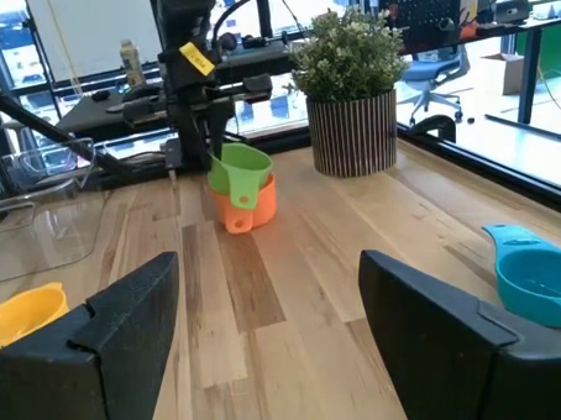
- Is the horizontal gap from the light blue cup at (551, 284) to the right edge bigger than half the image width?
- No
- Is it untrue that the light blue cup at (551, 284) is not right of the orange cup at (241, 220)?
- Yes
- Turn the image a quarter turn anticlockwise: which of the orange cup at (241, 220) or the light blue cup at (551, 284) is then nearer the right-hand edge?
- The light blue cup
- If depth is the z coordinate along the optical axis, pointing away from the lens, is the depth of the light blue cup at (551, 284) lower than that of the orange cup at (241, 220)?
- Yes
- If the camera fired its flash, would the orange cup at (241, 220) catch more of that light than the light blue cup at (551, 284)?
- No
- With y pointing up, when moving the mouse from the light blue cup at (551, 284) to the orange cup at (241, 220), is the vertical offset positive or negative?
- Positive
